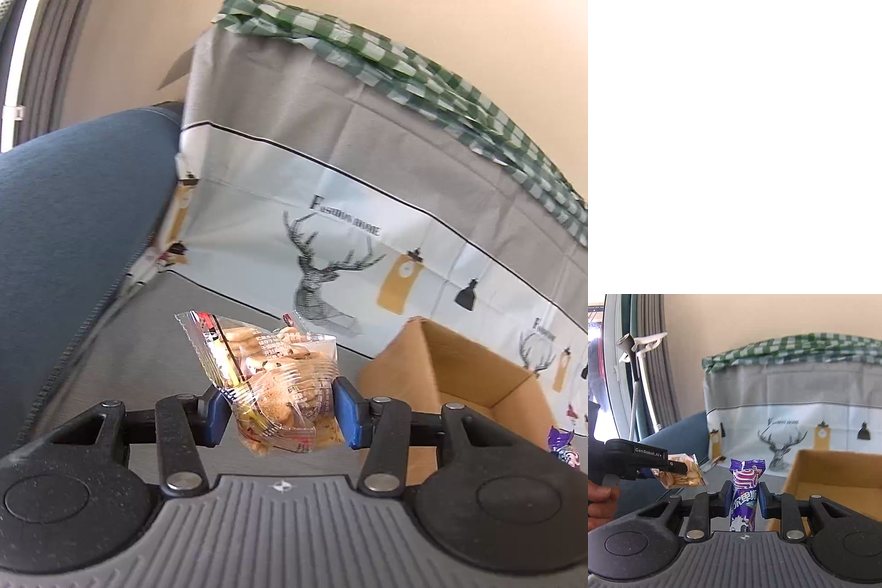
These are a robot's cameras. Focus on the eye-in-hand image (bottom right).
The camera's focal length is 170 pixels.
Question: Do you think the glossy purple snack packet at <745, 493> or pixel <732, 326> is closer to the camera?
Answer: The glossy purple snack packet at <745, 493>

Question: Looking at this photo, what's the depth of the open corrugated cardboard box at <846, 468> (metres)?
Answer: About 0.354 m

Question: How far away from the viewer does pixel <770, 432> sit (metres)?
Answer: About 0.634 m

